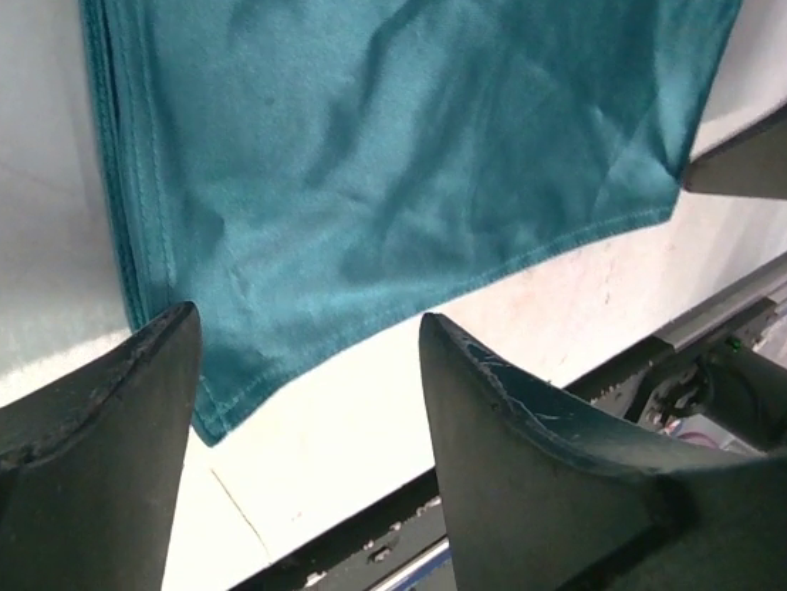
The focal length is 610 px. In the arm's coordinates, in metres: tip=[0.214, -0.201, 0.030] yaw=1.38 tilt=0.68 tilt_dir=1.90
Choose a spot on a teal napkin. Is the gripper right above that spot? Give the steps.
Teal napkin: pixel (402, 83)
Where the gripper would land: (257, 283)
Gap right in the picture ≈ 0.047 m
Gap up in the picture ≈ 0.046 m
Picture right, in the arm's axes = (cos(yaw), sin(yaw)) = (cos(1.38), sin(1.38)) = (0.190, 0.982)
Picture up, in the arm's axes = (-sin(yaw), cos(yaw)) = (-0.982, 0.190)
Move = gap right × picture right + gap up × picture up = 0.047 × (0.190, 0.982) + 0.046 × (-0.982, 0.190) = (-0.036, 0.055) m
Target = tip + move = (0.214, -0.201) + (-0.036, 0.055) = (0.178, -0.146) m
Length of the move = √((-0.036)² + 0.055²) = 0.066 m
Lined up (within 0.02 m)? 0.066 ≥ 0.02, so no
